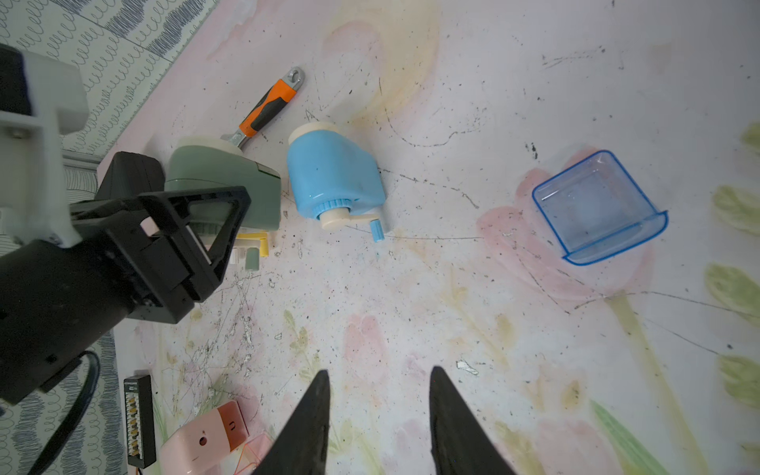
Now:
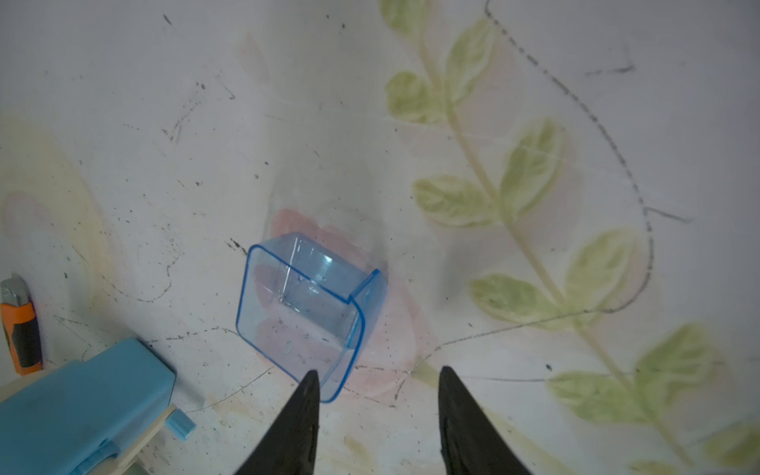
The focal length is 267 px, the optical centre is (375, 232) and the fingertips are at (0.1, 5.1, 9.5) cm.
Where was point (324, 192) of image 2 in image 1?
[641, 155]
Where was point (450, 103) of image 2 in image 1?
out of view
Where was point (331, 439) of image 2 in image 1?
[486, 309]
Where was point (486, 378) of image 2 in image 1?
[668, 330]
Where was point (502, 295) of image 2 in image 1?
[731, 284]
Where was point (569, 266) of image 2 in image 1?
out of view
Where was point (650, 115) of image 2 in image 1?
out of view
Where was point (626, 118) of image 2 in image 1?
out of view
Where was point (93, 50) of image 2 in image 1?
out of view
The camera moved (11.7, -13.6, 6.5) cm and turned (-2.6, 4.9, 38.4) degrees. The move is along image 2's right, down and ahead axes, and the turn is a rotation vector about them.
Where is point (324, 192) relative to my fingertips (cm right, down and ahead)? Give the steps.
Match in image 1: (641, 155)
Lens distortion: small
With the camera's turn undone = (641, 155) rotated by (2.6, -4.9, -38.4) degrees = (505, 11)
Disparity in x = 505 - 324 = 181 px
Pixels from centre = 505 - 375 = 130 px
Depth = (focal length × move right - pixels from centre × move ahead) / disparity = (267 × 11.7 - 130 × 6.5) / 181 = (3123.9 - 845) / 181 = 2278.9 / 181 = 12.6 cm
Right of the camera = (x - centre x) × depth / focal length = (324 - 375) × 12.6 / 267 = -2.4 cm
Down from the camera = (y - centre y) × depth / focal length = (192 - 232) × 12.6 / 267 = -1.9 cm
Offset = (right, down, depth) - fingertips = (-2.4, -1.9, 12.6) - (0.1, 5.1, 9.5) = (-2.5, -7.0, 3.1) cm
Would closing now pinch that exact spot? no
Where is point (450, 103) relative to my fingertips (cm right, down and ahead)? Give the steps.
Match in image 1: out of view, so can't triangulate
Depth ≈ 9.6 cm
Right of the camera ≈ 2.7 cm
Down from the camera ≈ -4.3 cm
Offset = (right, down, depth) - fingertips = (2.7, -4.3, 9.6) - (0.1, 5.1, 9.5) = (2.6, -9.4, 0.1) cm
Would closing now pinch that exact spot? no
